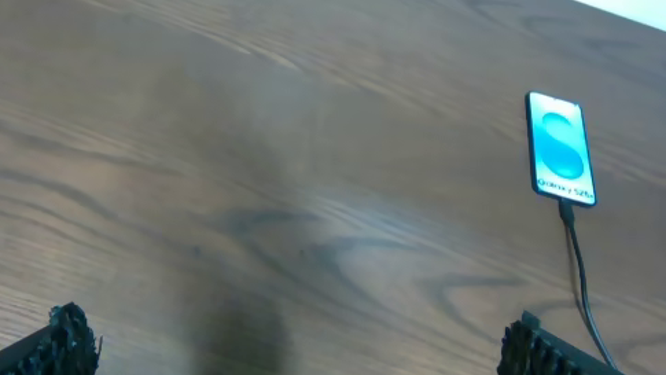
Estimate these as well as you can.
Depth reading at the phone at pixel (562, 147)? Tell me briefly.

I'd say 56.6 centimetres.

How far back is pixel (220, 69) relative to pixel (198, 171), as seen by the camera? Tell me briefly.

7.0 centimetres more distance.

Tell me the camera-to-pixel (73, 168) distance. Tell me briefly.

40.3 centimetres from the camera.

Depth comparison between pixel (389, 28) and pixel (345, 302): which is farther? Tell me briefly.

It would be pixel (389, 28).

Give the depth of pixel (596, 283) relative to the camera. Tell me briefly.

About 48.9 centimetres.

